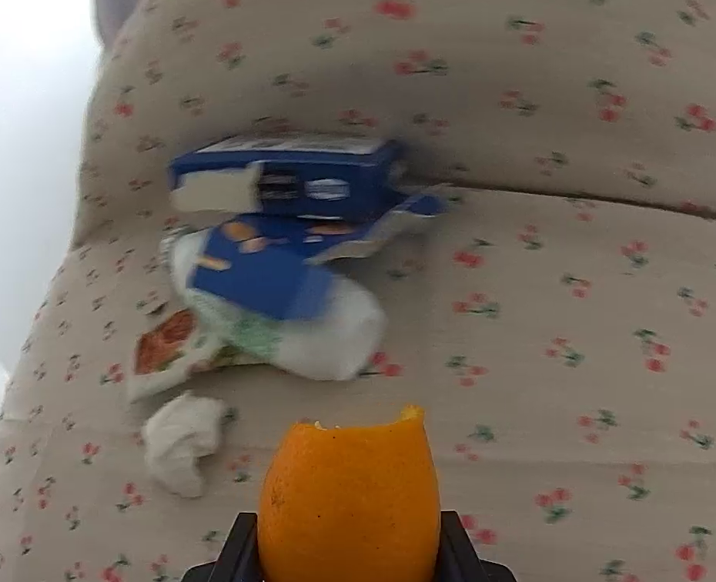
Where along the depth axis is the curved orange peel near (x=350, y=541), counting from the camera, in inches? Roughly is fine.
Somewhere near 3 inches.
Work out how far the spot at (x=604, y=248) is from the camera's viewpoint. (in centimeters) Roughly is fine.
19 centimeters.
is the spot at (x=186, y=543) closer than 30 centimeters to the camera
Yes
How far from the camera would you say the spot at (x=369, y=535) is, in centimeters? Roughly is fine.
The camera is 8 centimeters from the spot at (x=369, y=535).
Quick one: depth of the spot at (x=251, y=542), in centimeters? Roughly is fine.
The spot at (x=251, y=542) sits about 9 centimeters away.
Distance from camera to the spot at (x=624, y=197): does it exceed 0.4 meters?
No
